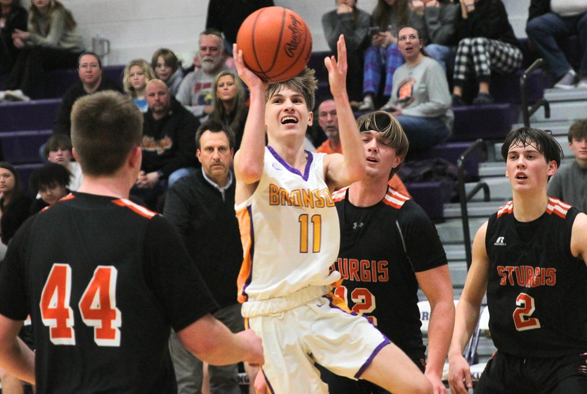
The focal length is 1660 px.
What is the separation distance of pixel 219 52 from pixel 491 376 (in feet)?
33.5

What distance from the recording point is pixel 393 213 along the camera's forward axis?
859 centimetres

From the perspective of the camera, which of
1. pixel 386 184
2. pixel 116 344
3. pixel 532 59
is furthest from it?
pixel 532 59

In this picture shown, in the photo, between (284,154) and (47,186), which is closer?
(284,154)

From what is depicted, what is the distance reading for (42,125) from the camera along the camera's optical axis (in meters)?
22.1

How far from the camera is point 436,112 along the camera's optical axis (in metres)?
16.7

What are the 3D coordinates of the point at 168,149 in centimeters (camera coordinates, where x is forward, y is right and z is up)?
(1670, -126, 48)

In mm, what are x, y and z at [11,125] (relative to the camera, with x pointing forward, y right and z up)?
(22297, -3782, 958)

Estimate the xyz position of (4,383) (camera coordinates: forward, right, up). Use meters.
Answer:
(13.03, -2.27, -1.46)

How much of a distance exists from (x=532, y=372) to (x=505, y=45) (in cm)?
1021

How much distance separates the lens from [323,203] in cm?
762

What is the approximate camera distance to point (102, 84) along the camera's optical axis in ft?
61.6

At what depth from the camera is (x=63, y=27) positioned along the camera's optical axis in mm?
22609

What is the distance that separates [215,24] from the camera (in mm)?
20875

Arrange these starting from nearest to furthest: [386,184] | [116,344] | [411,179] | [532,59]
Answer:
1. [116,344]
2. [386,184]
3. [411,179]
4. [532,59]

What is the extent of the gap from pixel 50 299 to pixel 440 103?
37.9ft

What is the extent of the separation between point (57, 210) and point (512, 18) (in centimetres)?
1614

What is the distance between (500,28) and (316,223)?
1098 centimetres

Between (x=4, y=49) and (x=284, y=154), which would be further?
(x=4, y=49)

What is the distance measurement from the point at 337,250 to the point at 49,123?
14.9 metres

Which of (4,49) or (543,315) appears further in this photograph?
(4,49)

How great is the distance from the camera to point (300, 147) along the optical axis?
26.2 ft

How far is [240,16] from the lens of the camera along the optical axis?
66.6ft
